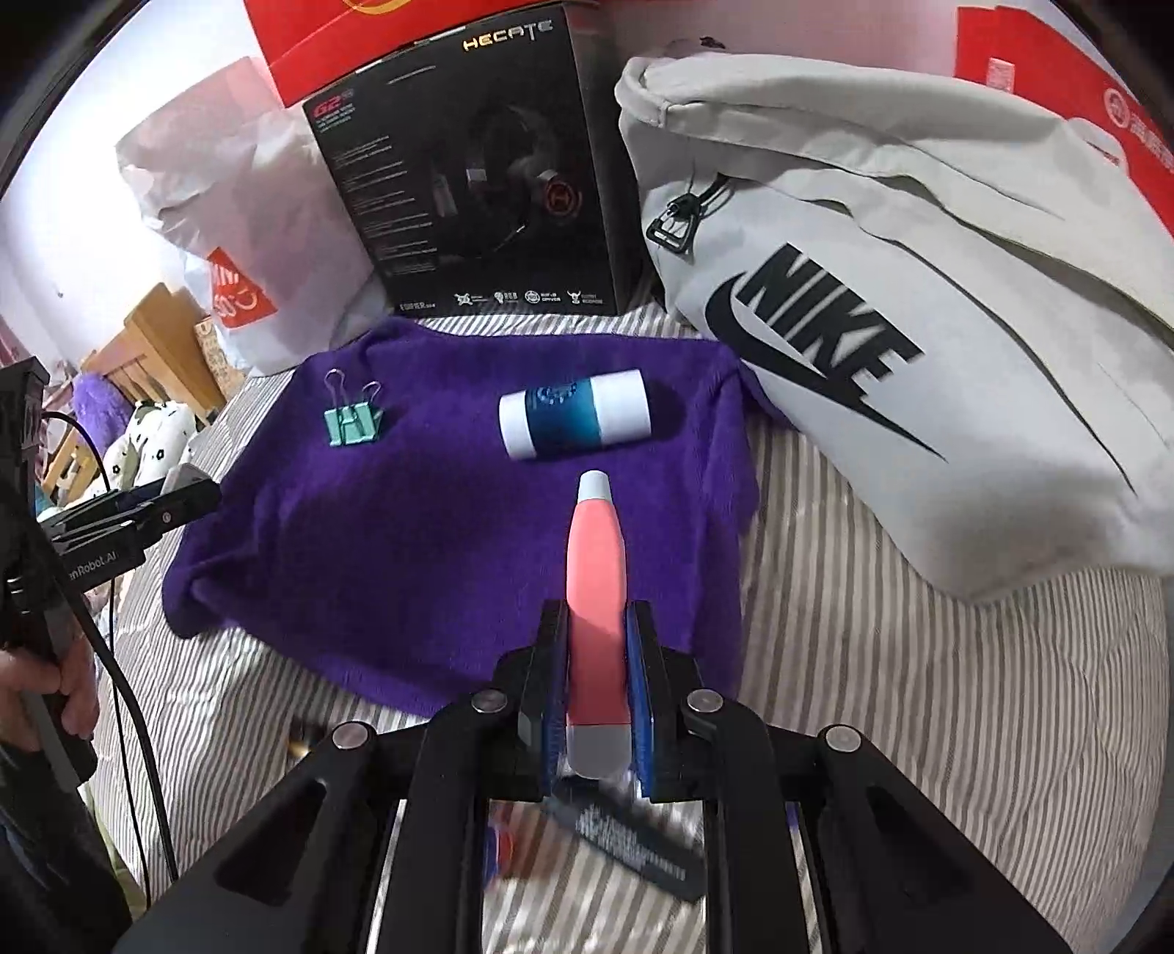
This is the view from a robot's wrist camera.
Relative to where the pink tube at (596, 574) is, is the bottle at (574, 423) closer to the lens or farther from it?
farther
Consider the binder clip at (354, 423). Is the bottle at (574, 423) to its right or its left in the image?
right
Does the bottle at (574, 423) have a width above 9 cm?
No.
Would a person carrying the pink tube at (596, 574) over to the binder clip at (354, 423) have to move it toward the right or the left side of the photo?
left
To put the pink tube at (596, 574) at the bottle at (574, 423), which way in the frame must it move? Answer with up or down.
up
